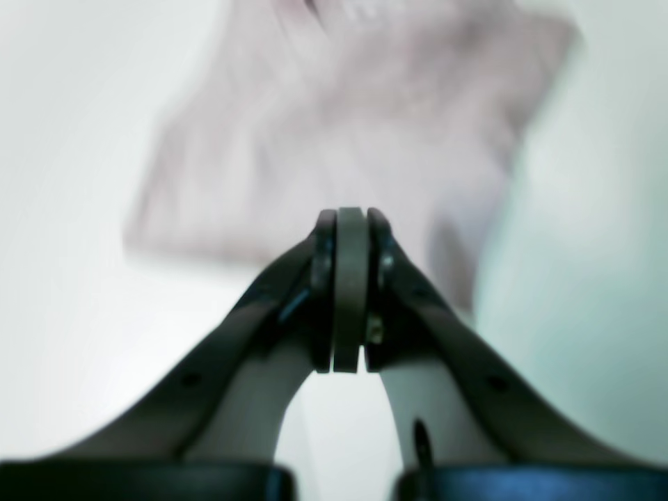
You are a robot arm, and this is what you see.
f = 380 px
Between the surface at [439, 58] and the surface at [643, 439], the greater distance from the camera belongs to the surface at [439, 58].
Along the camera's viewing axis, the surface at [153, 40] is 308 millimeters out.
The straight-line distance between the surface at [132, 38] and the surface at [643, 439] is 467 millimeters.
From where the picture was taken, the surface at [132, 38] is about 310 millimeters away.
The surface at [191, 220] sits 276 millimeters from the camera.
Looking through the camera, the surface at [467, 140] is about 272 millimeters away.
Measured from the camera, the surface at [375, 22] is 295 millimeters away.
